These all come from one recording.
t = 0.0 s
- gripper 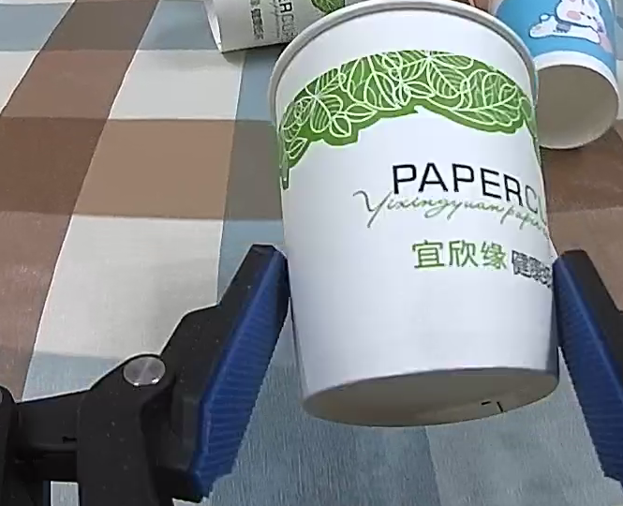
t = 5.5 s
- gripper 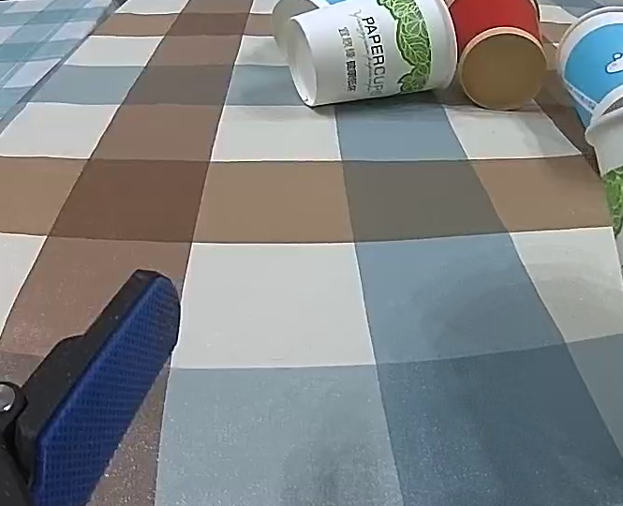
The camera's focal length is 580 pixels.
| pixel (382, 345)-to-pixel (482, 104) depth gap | 151 mm |
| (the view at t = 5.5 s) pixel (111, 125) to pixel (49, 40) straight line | 480 mm |
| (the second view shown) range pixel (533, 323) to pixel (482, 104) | 196 mm |
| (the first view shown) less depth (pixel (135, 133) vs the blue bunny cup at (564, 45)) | the blue bunny cup at (564, 45) |
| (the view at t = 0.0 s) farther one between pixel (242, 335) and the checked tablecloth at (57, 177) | the checked tablecloth at (57, 177) |
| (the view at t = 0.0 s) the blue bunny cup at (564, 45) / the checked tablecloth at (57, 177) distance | 257 mm |
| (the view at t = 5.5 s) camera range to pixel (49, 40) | 701 mm |
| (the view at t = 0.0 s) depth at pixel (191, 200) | 258 mm |
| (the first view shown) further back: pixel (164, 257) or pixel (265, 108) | pixel (265, 108) |
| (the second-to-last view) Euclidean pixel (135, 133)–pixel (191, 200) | 59 mm |
